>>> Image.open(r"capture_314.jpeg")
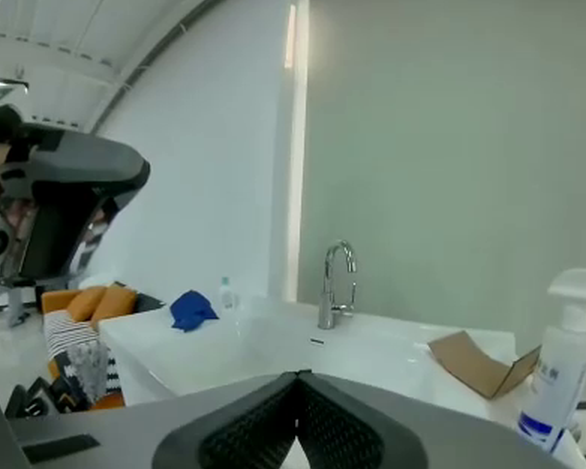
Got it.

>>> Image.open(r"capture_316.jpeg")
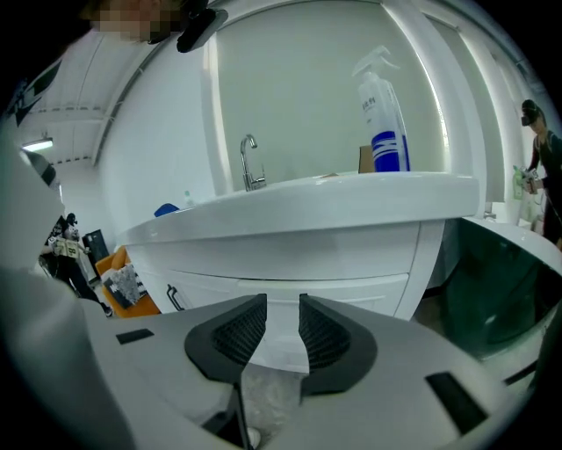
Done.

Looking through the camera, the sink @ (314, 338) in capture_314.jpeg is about 58.2 cm away.
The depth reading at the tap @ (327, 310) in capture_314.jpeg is 60.5 cm.
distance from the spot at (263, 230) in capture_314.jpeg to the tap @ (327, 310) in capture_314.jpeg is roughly 38.6 cm
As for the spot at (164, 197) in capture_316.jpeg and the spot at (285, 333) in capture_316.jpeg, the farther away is the spot at (164, 197) in capture_316.jpeg.
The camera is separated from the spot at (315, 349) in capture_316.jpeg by 7.6 cm.
